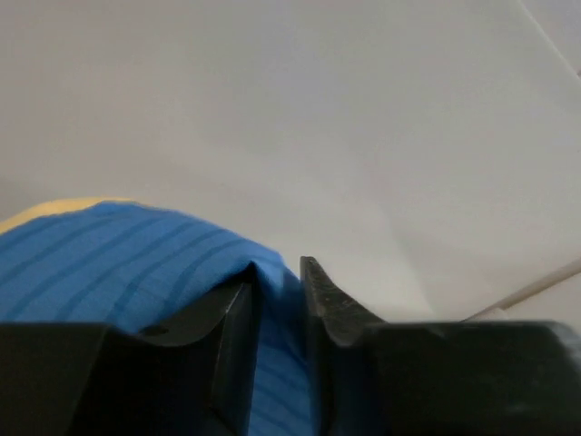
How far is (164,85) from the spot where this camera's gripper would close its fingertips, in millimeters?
191

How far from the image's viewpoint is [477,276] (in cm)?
70.0

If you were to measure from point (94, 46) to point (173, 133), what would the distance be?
8.5 centimetres

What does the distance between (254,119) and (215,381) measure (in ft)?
0.864

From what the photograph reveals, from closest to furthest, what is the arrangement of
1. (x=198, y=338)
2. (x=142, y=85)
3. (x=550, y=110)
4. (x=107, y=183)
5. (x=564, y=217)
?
(x=198, y=338)
(x=142, y=85)
(x=107, y=183)
(x=550, y=110)
(x=564, y=217)

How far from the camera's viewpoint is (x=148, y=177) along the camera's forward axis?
1.105 feet

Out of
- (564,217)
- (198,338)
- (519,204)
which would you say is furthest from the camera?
(564,217)

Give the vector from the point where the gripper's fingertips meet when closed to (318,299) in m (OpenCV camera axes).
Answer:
(0.013, 0.004, -0.055)

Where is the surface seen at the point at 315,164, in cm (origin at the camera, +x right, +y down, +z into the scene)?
(2.3, -6.0, 36.4)

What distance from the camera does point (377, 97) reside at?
0.310m

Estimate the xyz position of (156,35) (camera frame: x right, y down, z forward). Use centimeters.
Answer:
(-9.2, -12.6, 23.7)

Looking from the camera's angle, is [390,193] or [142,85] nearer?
[142,85]

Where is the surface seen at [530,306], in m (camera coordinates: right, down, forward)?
(0.574, 0.201, 0.849)

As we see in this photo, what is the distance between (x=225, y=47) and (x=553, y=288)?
0.906 m

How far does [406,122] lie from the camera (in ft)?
1.116

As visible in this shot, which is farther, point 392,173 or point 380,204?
point 380,204

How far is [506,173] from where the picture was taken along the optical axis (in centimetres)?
44.1

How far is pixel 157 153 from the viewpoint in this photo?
31.6cm

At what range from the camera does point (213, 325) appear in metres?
0.075

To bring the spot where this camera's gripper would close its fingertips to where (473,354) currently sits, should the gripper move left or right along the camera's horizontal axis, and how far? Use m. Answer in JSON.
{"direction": "right", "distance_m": 0.022}

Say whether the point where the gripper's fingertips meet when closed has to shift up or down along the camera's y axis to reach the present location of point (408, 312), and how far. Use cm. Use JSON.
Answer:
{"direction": "down", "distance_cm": 18.1}

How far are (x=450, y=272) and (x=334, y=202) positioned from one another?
36.2cm

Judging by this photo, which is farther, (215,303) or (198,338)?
(215,303)

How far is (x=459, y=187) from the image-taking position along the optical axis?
1.458ft

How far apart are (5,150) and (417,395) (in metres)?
0.361

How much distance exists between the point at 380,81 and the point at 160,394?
11.82 inches

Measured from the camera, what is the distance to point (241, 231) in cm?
43.3
